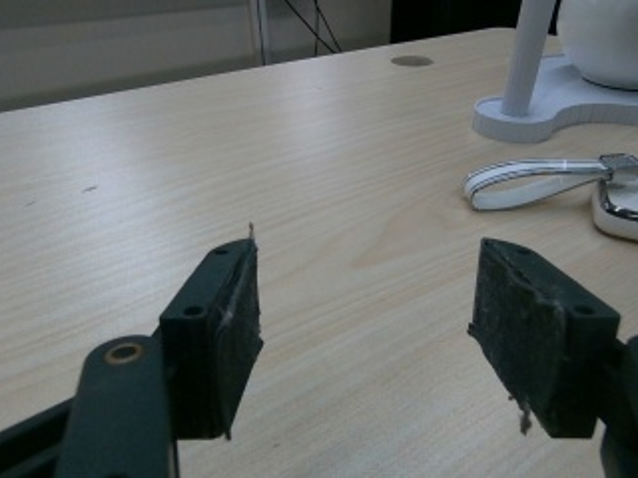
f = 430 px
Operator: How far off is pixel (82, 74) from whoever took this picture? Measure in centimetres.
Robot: 134
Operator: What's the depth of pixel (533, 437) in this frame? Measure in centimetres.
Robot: 13
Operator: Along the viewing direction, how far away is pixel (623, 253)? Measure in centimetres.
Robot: 20
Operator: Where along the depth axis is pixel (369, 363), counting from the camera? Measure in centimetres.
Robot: 16
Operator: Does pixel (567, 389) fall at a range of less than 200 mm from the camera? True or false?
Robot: True
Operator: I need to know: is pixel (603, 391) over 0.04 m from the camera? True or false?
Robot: True
